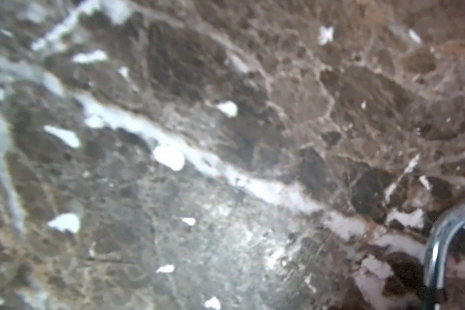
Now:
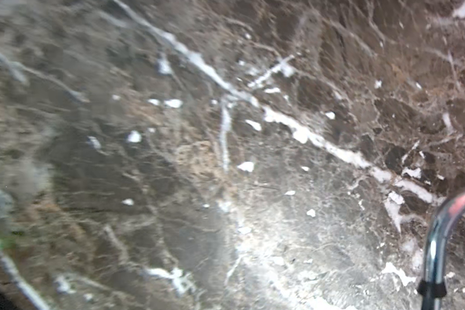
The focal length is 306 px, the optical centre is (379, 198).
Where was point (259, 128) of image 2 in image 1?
[76, 142]
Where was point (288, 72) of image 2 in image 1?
[118, 12]
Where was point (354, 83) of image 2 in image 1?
[273, 34]
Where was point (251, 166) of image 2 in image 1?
[75, 221]
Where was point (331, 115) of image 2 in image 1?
[231, 109]
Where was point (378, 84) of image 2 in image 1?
[326, 35]
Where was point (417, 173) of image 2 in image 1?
[417, 218]
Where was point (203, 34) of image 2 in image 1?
out of view
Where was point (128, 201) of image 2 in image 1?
out of view
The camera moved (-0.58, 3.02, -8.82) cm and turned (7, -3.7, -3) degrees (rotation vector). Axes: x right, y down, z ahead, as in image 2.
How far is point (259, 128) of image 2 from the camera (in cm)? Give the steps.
Same point in image 1: (76, 142)
Lens distortion: small
Without the rotation = (76, 142) rotated by (-7, 3.7, 3) degrees = (119, 168)
Shift in x = 119 − 259 = -140 px
Pixels from centre = 119 − 379 = -260 px
Depth = (focal length × move right − pixels from centre × move ahead) ÷ shift = (306 × (-0.58) − (-260) × (-8.82)) ÷ (-140) = (-177.48 − 2293.2) ÷ (-140) = -2470.68 ÷ (-140) = 17.6 cm
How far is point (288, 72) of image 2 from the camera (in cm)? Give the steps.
Same point in image 1: (118, 12)
Lens distortion: small, but non-square pixels can throw off triangulation
Depth by eye ≈ 17.3 cm
